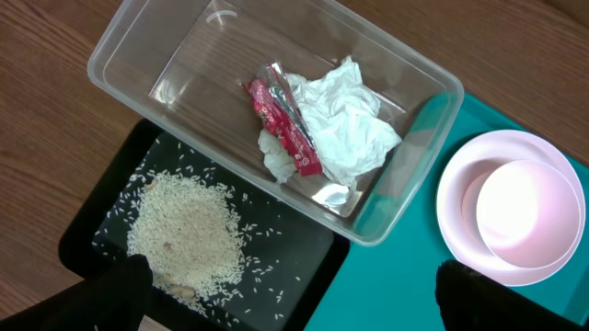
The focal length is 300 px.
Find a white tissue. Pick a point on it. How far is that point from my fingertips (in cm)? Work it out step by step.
Where the fingertips would meet: pixel (293, 272), depth ≈ 9.5 cm
White tissue: pixel (354, 138), depth ≈ 34.8 cm
Ahead = object depth - fingertip depth = 34.8 - 9.5 = 25.3 cm
Right of the fingertips ≈ 6.9 cm
Down from the fingertips ≈ -6.6 cm
Total distance = sqrt(ahead^2 + right^2 + down^2) = sqrt(25.3^2 + 6.9^2 + (-6.6)^2) = 27.0 cm
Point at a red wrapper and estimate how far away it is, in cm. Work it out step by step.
Position in the image: (269, 88)
Edges: (260, 71), (305, 176)
Apparent span = sqrt((305 - 260)^2 + (176 - 71)^2) = 114 px
True span ≈ 12.4 cm
Distance from the camera = focal length * true span / apparent span = 300 * 12.4 / 114 = 32.6 cm
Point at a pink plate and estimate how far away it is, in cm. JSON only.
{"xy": [503, 146], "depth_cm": 37.2}
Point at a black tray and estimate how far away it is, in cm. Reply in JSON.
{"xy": [307, 240], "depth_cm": 36.3}
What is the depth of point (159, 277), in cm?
34.8
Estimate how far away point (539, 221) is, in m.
0.365
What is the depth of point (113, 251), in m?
0.348
